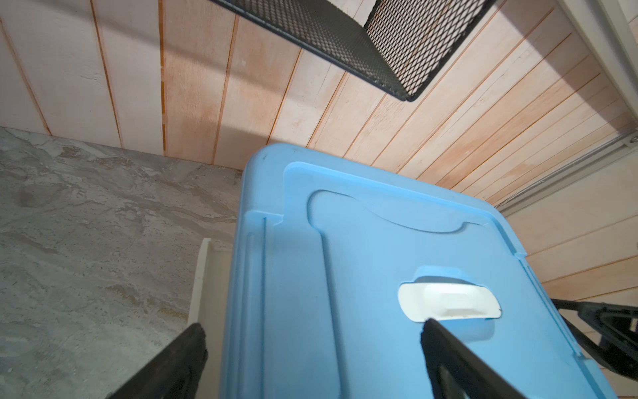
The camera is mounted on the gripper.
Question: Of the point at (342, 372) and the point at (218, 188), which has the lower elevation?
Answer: point at (218, 188)

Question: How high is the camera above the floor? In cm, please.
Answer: 29.8

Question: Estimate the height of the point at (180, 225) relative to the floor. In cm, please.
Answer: 0.0

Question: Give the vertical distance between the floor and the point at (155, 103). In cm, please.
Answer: 8.0

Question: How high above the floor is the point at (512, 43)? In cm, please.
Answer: 31.3

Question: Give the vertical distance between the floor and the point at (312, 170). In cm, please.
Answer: 18.0

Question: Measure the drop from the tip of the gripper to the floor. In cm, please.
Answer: 20.3

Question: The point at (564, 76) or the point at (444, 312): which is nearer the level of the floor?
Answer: point at (444, 312)

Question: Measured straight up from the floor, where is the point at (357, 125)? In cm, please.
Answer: 13.5

